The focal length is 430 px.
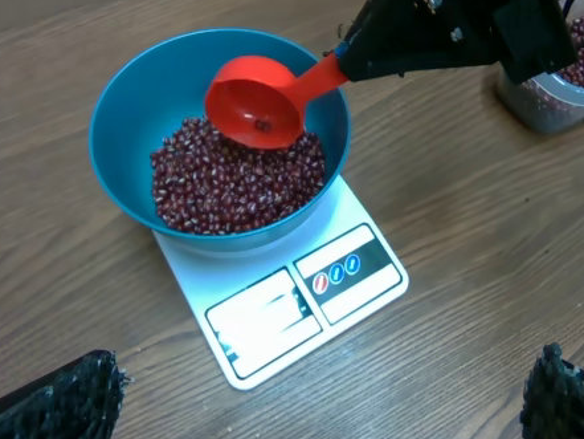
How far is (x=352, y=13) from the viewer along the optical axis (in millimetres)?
477

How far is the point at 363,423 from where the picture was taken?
0.966ft

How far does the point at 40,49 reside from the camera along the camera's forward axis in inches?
18.06

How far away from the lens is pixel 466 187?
37.6 centimetres

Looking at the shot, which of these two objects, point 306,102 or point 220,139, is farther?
point 220,139

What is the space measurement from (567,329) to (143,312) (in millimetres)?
329

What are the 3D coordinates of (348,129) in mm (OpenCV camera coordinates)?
(38, -58, 278)

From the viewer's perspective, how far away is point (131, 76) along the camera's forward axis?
31.0 centimetres

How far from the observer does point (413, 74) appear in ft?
1.43

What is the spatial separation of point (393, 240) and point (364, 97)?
0.16 meters

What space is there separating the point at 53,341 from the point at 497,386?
0.33m

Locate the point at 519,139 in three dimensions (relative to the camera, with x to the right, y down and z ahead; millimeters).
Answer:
(221, -77, 398)

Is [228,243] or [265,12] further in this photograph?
[265,12]

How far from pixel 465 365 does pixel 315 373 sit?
11.2 cm

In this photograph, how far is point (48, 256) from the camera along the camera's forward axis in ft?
1.17

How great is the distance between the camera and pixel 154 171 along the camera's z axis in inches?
13.14

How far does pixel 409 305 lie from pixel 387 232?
64 millimetres

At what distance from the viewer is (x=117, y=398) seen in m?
0.10

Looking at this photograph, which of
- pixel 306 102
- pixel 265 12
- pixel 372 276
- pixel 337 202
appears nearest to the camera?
pixel 306 102

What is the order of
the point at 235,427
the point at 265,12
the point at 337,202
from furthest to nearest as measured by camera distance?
the point at 265,12, the point at 337,202, the point at 235,427

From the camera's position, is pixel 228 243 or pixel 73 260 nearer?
pixel 228 243

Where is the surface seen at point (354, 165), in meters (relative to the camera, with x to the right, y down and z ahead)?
(0.057, -0.049, 0.389)

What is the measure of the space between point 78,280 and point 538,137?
42.7cm
